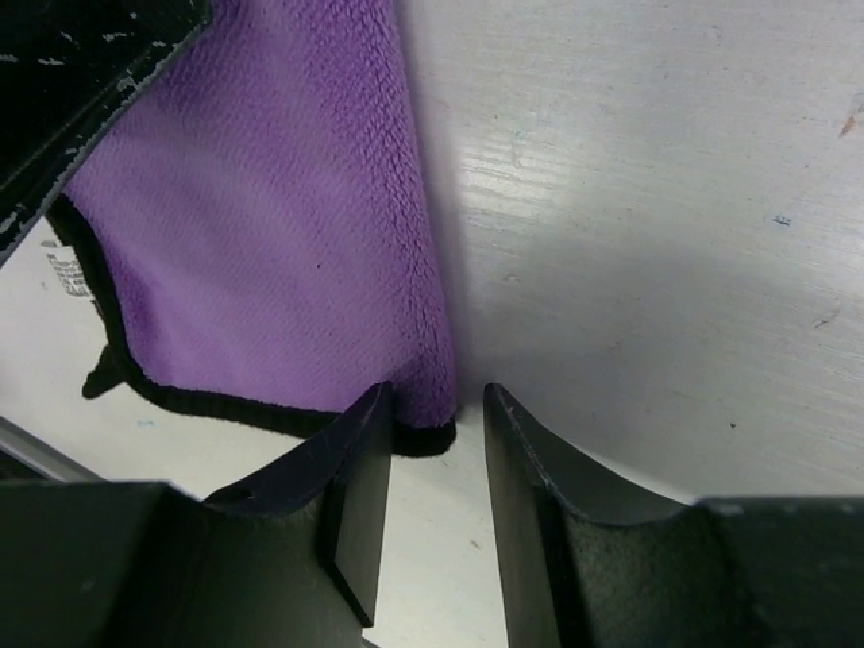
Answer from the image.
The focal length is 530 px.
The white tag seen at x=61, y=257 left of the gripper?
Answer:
yep
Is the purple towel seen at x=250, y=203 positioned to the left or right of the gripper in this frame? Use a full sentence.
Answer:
With respect to the fingers, the purple towel seen at x=250, y=203 is located on the left.
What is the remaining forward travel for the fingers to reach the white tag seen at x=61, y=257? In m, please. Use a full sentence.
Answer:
Measured along the approach axis, the fingertips are short of the white tag seen at x=61, y=257 by 0.091 m.
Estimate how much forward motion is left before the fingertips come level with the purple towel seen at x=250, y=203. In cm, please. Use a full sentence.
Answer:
To be level with the purple towel seen at x=250, y=203, the gripper must still advance 4.3 cm.
